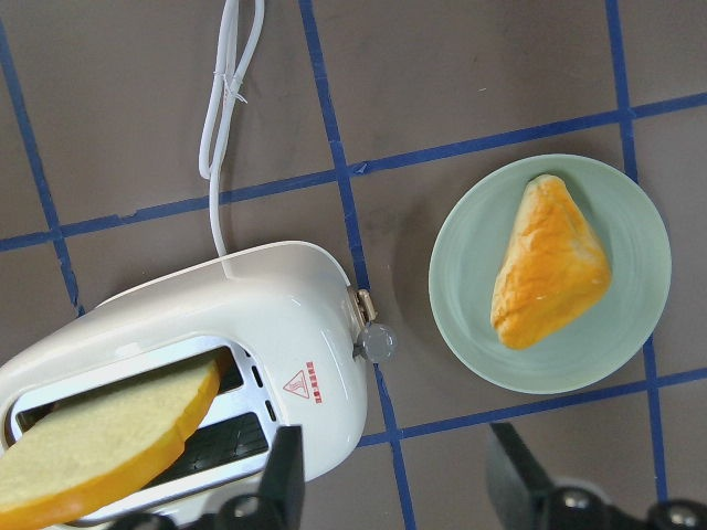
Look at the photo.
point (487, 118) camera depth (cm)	42
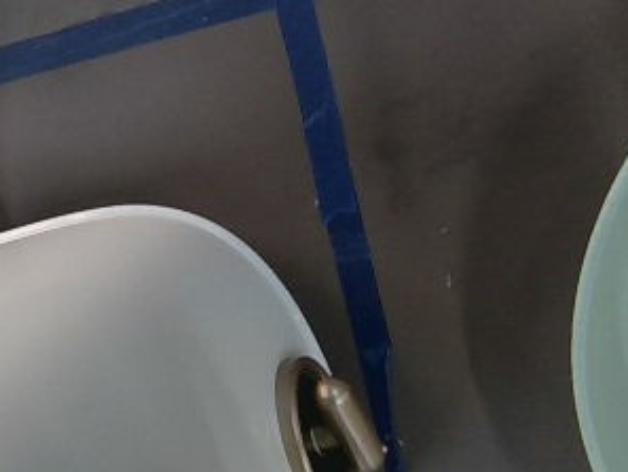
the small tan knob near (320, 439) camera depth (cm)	23
